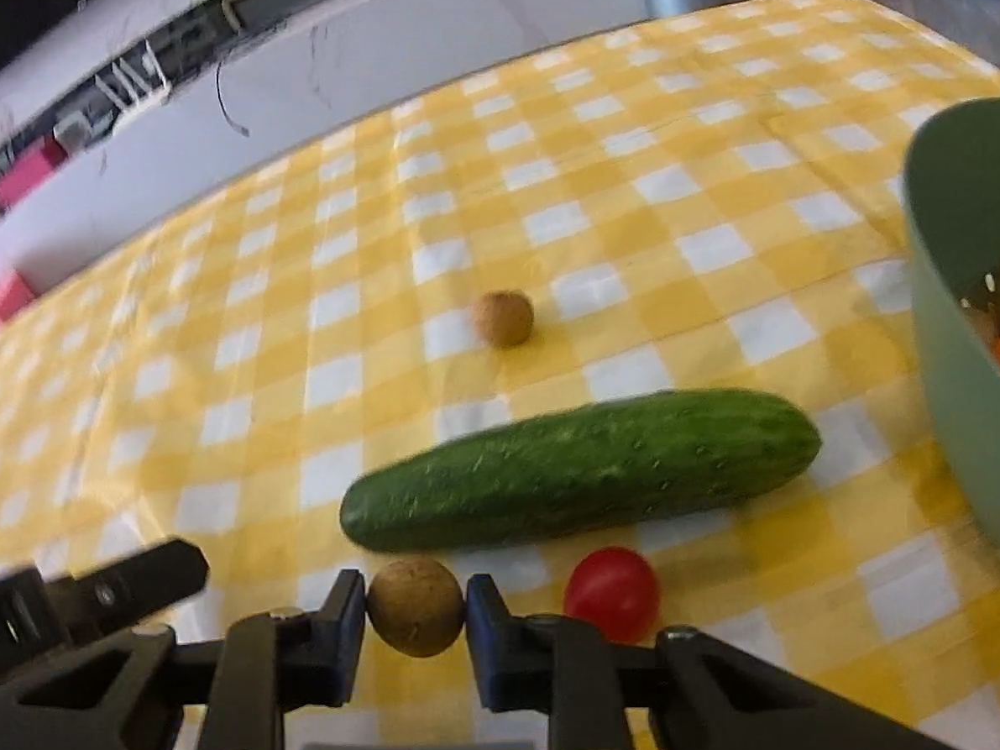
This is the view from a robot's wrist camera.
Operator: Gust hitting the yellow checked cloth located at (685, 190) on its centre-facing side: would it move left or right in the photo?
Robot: Right
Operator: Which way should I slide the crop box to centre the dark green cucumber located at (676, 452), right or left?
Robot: Right
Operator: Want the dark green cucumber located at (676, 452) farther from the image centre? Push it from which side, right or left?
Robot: Left
